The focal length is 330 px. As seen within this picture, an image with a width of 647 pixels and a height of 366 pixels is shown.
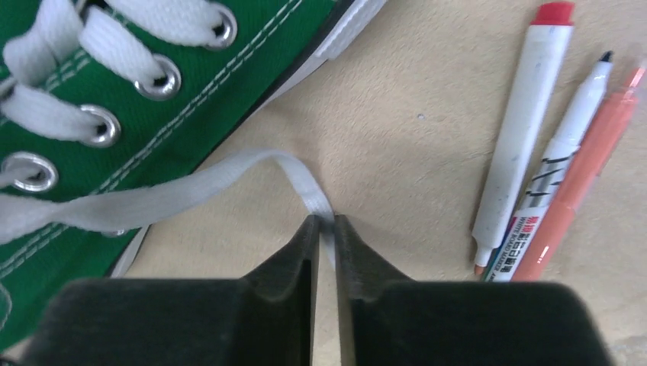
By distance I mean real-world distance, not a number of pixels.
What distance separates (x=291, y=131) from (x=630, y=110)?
12.4 cm

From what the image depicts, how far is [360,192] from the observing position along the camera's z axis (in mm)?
145

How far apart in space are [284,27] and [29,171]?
0.07 m

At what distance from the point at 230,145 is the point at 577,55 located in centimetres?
13.5

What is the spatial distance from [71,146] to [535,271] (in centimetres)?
17.3

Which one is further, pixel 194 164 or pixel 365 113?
pixel 365 113

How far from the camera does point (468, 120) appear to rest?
129mm

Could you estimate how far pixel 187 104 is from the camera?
8.2 centimetres

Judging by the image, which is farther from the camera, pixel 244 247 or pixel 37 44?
pixel 244 247

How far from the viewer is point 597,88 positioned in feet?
0.38

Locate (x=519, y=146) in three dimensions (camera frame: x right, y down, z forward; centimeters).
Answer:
(7.0, -1.5, 12.2)

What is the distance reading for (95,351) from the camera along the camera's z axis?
0.099 ft

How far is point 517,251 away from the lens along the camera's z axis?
0.14 m

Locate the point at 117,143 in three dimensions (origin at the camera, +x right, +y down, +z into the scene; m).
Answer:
(-0.051, -0.011, 0.079)

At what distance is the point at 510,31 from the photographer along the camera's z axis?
115mm

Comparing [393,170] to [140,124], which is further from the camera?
[393,170]

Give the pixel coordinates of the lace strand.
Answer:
(191,187)

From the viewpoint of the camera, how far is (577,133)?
0.12 m
